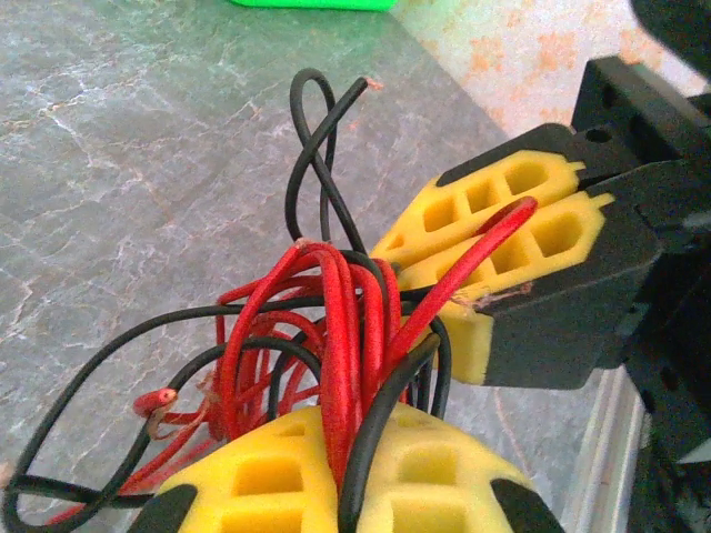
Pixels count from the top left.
Depth reading at point (213, 103), in centimeters? No need to be exact. Use a full sentence.
The camera's distance to point (213, 103) comes out to 32 cm.
What's the distance to point (117, 41) from the camera position, in centimeters? No need to be exact. Use a full sentence.
The z-distance from the camera to point (117, 41) is 30 cm.
Judge whether point (627, 170) lies more than 20 cm away from the camera.
nope
Estimate the distance from the camera to point (404, 312). Measure in centimeters. No need to be exact. Use a full sentence.
Point (404, 312) is at a depth of 11 cm.
What distance is point (460, 349) from the camera at, in centimeters? No need to be exact. Use a full sentence.
Seen from the camera, point (460, 349) lies at a depth of 11 cm.
How far from the camera would you say point (142, 489) is, in centimeters? No need to be exact. Use a full sentence.
Point (142, 489) sits 17 cm from the camera.
Compute the depth of point (346, 30) in camera coordinates. Measure in centimeters. No need to be exact. Use a full sentence.
Relative to the camera, point (346, 30) sits at a depth of 50 cm.
